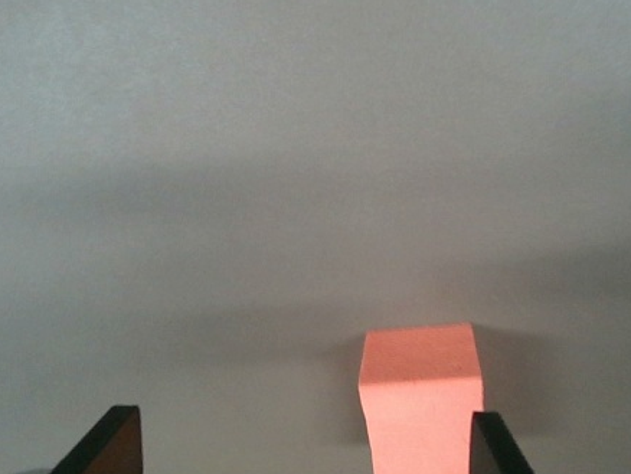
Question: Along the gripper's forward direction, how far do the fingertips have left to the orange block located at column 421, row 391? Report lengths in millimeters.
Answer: 91 mm.

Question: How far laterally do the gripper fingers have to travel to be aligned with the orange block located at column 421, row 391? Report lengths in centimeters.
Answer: Looks like 4.7 cm right.

